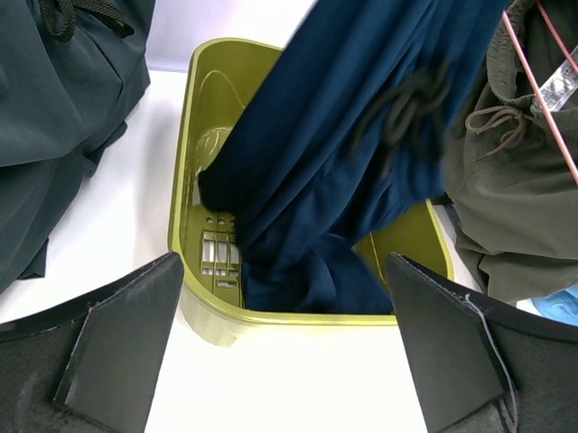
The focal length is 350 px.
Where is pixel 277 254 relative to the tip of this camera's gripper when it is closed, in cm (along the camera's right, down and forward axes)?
(-1.2, 1.8, 23.1)

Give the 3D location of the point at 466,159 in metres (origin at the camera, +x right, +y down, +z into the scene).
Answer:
(0.278, -0.096, 0.552)

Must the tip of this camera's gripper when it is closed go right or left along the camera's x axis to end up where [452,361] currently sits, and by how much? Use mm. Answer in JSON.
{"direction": "right", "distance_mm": 45}

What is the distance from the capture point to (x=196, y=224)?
45.8cm

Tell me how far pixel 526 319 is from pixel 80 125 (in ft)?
1.010

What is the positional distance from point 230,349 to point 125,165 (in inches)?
11.51

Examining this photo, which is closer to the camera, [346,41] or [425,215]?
[346,41]

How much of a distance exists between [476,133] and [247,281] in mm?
374

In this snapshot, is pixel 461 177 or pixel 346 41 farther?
pixel 461 177

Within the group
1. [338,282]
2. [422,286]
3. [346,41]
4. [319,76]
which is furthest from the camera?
[338,282]

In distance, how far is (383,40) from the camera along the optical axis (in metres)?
0.231

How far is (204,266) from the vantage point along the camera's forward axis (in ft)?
1.412

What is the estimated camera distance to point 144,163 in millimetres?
503

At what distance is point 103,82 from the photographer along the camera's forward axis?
0.276 m

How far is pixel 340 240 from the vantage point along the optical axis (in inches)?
15.41

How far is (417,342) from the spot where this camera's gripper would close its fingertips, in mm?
59

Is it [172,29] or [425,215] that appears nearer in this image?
[425,215]

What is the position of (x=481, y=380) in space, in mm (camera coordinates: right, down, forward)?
(44, 37, 79)

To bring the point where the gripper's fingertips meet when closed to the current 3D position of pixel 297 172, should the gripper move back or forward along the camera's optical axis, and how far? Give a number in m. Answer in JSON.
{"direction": "forward", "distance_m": 0.162}

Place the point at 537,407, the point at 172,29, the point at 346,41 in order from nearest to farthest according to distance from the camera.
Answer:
the point at 537,407 < the point at 346,41 < the point at 172,29

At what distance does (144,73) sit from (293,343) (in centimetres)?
44.9

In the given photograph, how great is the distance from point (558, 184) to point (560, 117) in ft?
0.262

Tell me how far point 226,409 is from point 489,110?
19.46 inches

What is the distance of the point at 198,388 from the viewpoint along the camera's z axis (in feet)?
1.217

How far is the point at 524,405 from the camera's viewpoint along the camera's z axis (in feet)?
0.221

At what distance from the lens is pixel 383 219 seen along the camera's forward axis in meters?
0.358

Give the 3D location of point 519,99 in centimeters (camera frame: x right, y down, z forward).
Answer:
(29.7, -15.6, 45.0)
